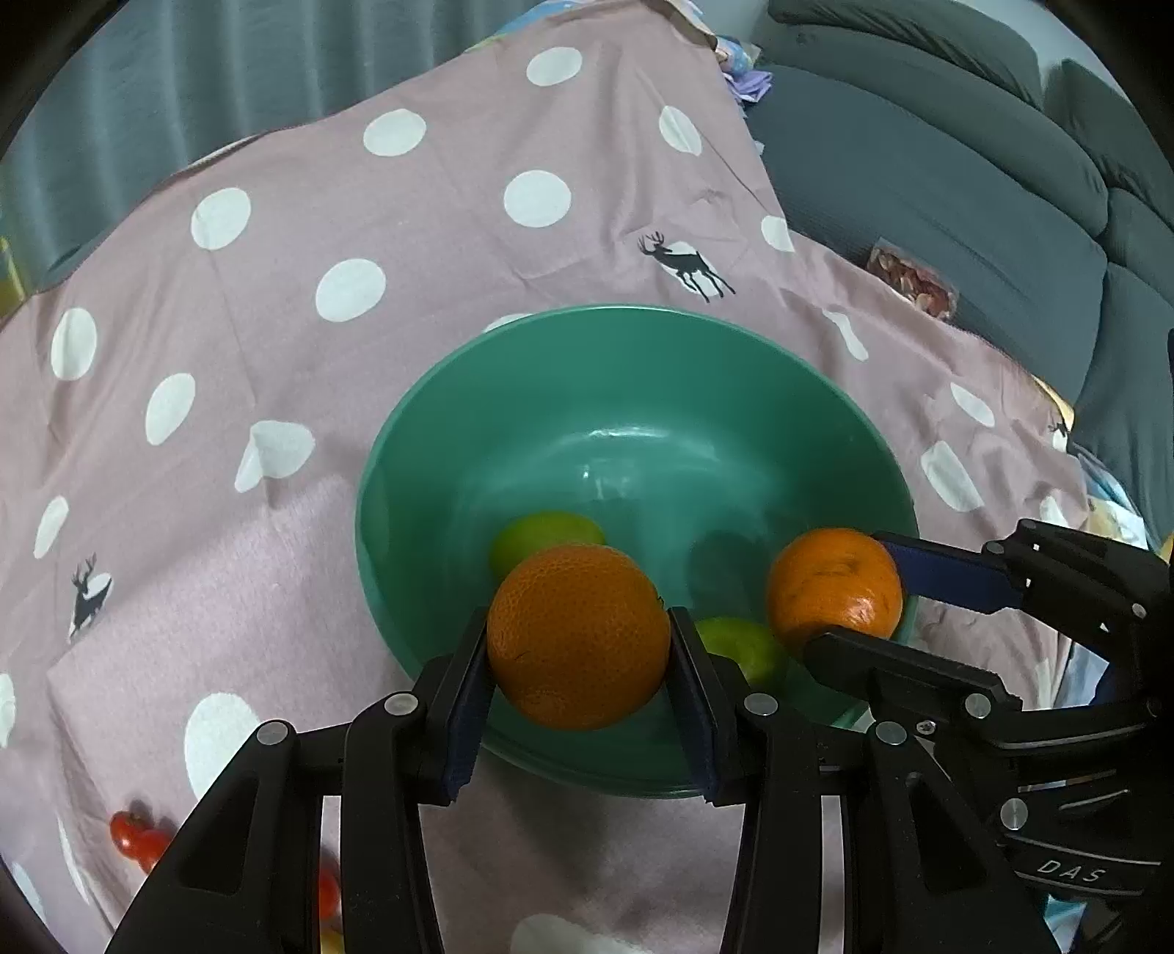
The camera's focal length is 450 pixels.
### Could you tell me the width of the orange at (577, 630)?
I'd say 4 cm.

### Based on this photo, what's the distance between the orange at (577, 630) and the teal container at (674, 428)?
It comes to 18 cm.

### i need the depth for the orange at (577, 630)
Its depth is about 9 cm.

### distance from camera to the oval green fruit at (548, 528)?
Estimated at 18 cm.

